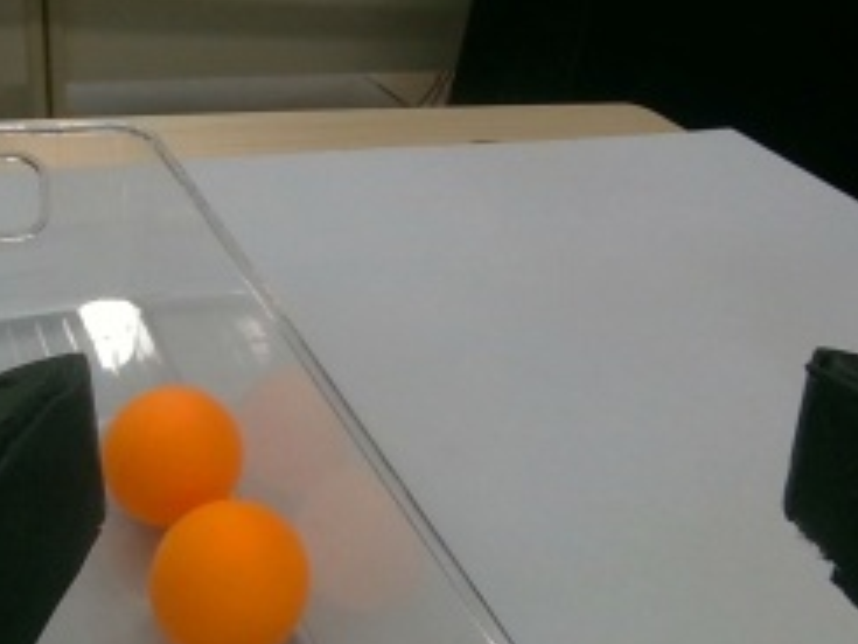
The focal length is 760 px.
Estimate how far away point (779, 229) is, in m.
0.52
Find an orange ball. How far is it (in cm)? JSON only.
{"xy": [229, 568], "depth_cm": 18.3}
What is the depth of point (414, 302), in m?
0.36
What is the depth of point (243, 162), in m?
0.43
